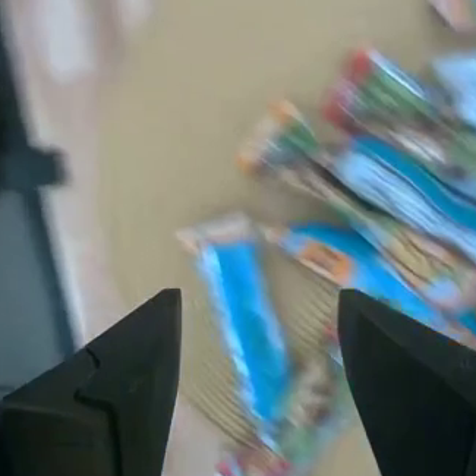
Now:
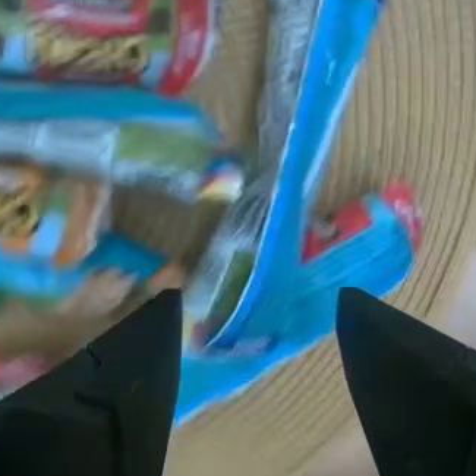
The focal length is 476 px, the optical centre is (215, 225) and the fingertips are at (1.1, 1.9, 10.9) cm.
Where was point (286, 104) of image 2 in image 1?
out of view
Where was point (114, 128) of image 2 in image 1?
out of view
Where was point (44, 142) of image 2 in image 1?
[475, 245]
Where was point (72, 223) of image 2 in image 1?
[460, 293]
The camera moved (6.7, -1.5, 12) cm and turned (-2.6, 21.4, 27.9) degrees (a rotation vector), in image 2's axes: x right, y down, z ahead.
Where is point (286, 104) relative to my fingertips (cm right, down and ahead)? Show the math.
Same point in image 1: out of view, so can't triangulate
Estimated depth ≈ 13.7 cm
Right of the camera = (x - centre x) · depth / focal length = (286 - 215) · 13.7 / 476 = 2.0 cm
Down from the camera = (y - centre y) · depth / focal length = (104 - 225) · 13.7 / 476 = -3.5 cm
Offset = (right, down, depth) - fingertips = (2.0, -3.5, 13.7) - (1.1, 1.9, 10.9) = (0.9, -5.4, 2.8) cm
Between the fingers? no
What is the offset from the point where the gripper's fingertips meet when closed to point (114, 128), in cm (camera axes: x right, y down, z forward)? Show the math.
Same point in image 1: out of view, so can't triangulate
Estimated depth ≈ 12.3 cm
Right of the camera = (x - centre x) · depth / focal length = (114 - 215) · 12.3 / 476 = -2.6 cm
Down from the camera = (y - centre y) · depth / focal length = (128 - 225) · 12.3 / 476 = -2.5 cm
Offset = (right, down, depth) - fingertips = (-2.6, -2.5, 12.3) - (1.1, 1.9, 10.9) = (-3.7, -4.4, 1.4) cm
Between the fingers? no
